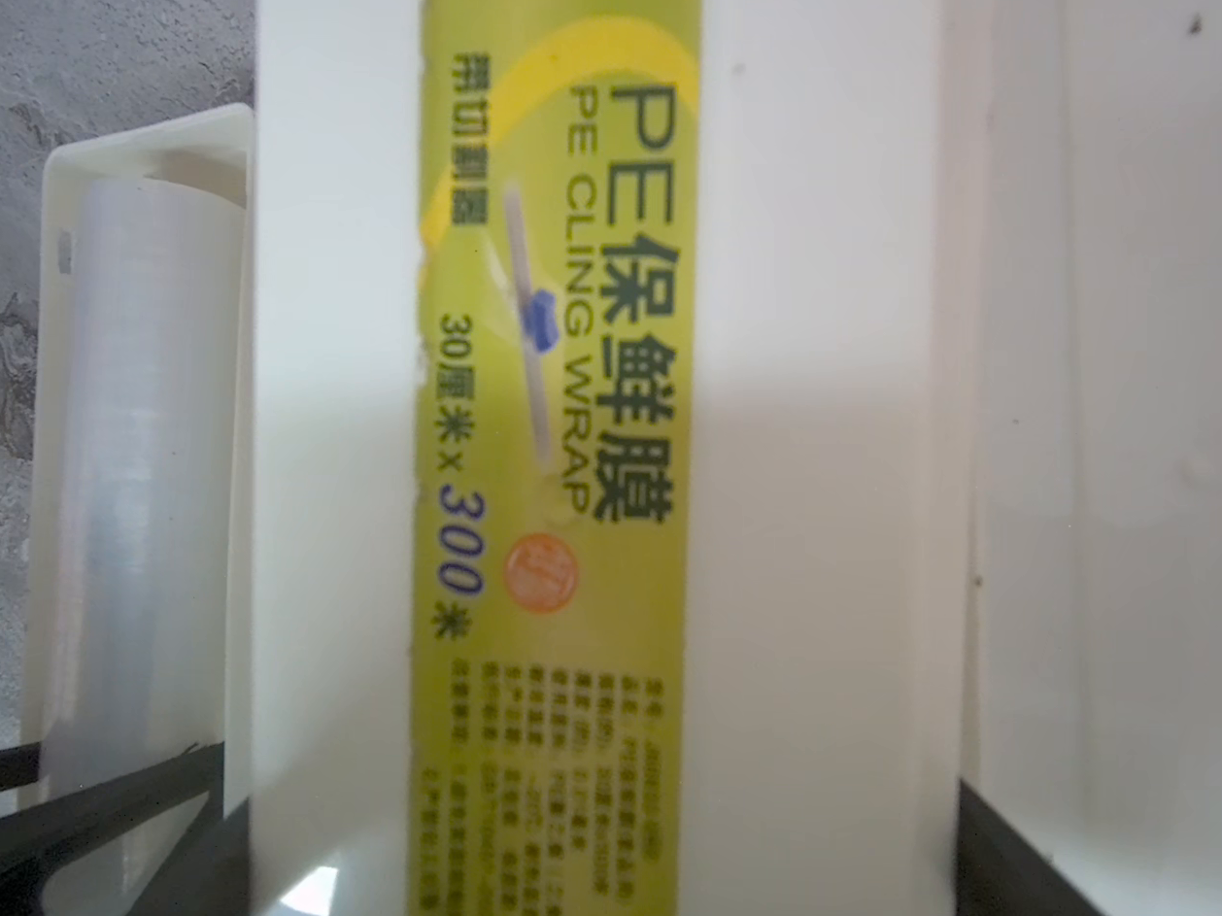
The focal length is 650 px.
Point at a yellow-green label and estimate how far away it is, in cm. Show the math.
Position in the image: (562, 9)
Endpoints: (420, 433), (688, 438)
Size in pixels = sqrt((688 - 420)**2 + (438 - 433)**2) = 268 px
Actual size ~ 2.8 cm
Distance = focal length * actual size / size in pixels = 650 * 2.8 / 268 = 6.8 cm
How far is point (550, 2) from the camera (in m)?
0.066
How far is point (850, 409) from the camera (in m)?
0.064
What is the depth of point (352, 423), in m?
0.070
